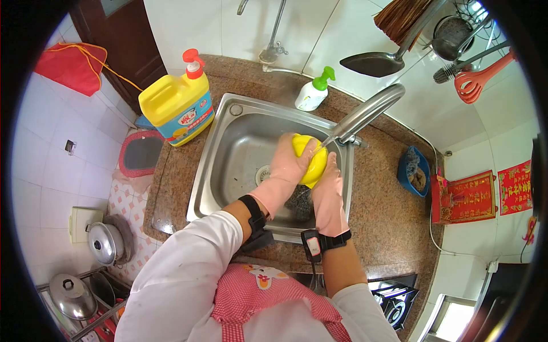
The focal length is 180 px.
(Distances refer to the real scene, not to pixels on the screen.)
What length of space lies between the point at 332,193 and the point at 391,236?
1.308ft

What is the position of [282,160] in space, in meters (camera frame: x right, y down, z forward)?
(0.009, -0.038, 0.373)

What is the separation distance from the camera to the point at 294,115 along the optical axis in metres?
0.523

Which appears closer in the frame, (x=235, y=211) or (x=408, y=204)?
(x=235, y=211)

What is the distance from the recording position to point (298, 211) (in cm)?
60.2

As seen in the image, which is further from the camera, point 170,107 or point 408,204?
point 408,204

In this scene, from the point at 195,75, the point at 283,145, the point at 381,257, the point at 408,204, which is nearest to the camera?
the point at 195,75

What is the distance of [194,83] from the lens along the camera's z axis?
0.893 feet

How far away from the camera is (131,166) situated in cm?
105.3

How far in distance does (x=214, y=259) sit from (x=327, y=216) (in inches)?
9.10

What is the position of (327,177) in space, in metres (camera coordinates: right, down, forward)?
(0.105, -0.003, 0.366)

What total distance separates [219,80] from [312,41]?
317mm

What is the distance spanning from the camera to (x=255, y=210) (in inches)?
12.18

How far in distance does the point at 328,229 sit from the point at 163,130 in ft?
1.320

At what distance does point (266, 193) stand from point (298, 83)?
0.367 m

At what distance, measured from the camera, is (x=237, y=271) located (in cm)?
26.3

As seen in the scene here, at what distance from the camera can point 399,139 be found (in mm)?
600

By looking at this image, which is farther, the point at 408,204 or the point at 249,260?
the point at 408,204

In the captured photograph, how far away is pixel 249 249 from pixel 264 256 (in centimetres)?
12.0

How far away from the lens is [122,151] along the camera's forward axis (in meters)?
1.043

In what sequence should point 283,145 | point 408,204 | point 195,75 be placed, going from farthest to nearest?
point 408,204 > point 283,145 > point 195,75

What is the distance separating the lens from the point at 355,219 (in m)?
0.499

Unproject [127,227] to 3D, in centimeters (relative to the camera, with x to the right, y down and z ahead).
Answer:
(-119.7, 38.9, 95.7)
